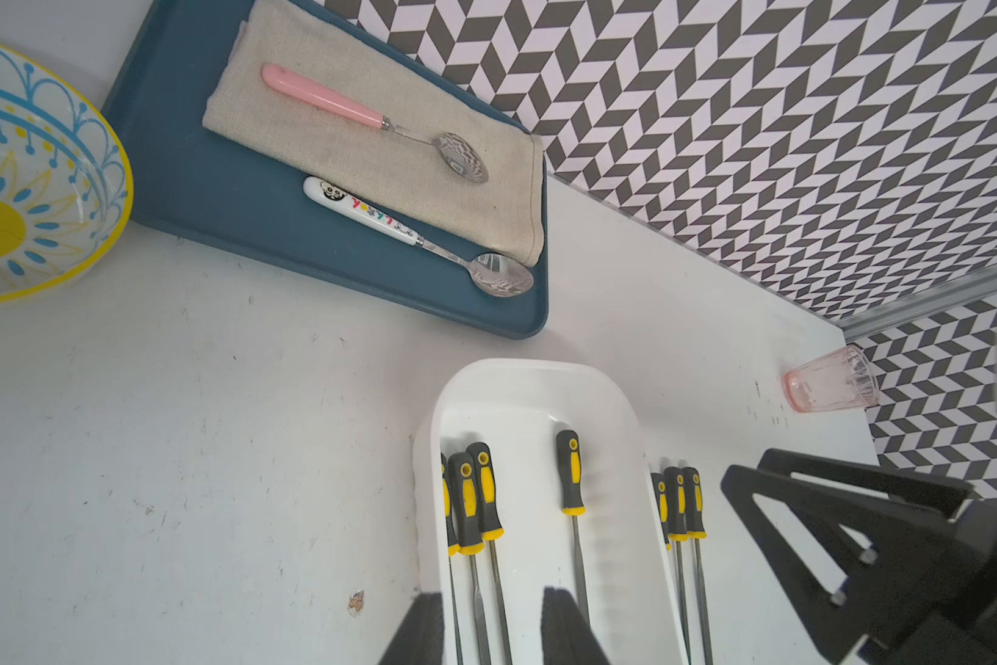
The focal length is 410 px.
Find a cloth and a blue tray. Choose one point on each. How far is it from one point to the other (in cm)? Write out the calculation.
Cloth: pixel (392, 170), depth ≈ 34.2 cm
Blue tray: pixel (213, 191), depth ≈ 27.9 cm
Difference across the image ≈ 11.9 cm
Depth difference = 34.2 - 27.9 = 6.3 cm
Total distance = √(difference across the image² + depth difference²) = √(11.9² + 6.3²) = 13.5 cm
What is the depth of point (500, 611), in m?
0.285
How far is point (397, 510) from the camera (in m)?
0.277
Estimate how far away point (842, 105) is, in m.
0.403
